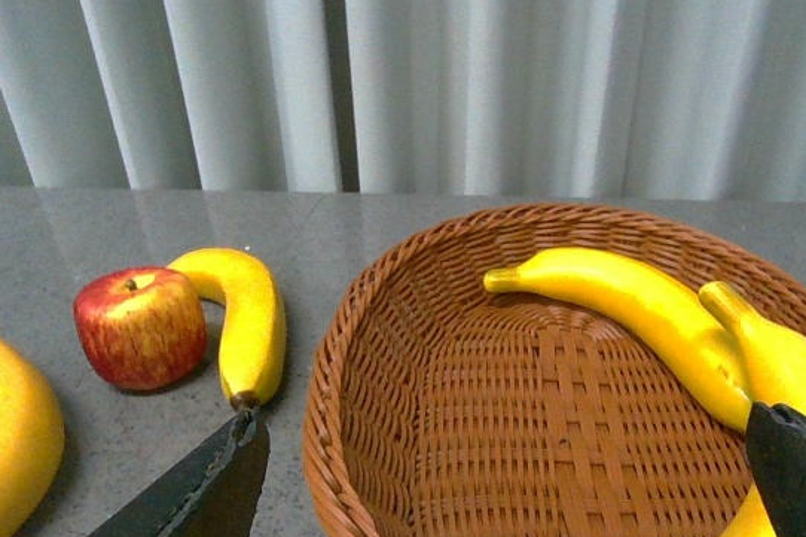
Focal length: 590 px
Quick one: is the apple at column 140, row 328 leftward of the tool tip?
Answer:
yes
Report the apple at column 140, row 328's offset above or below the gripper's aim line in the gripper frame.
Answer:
down 11.5 cm
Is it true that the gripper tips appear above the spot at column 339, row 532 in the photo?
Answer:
yes
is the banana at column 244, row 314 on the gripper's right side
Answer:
no
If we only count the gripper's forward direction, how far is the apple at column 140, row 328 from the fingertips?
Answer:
~19.8 cm
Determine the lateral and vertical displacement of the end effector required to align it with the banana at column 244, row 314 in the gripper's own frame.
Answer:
left 12.9 cm / down 12.6 cm
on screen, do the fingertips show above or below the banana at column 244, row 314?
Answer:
below
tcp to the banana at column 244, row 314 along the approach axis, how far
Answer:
~22.9 cm
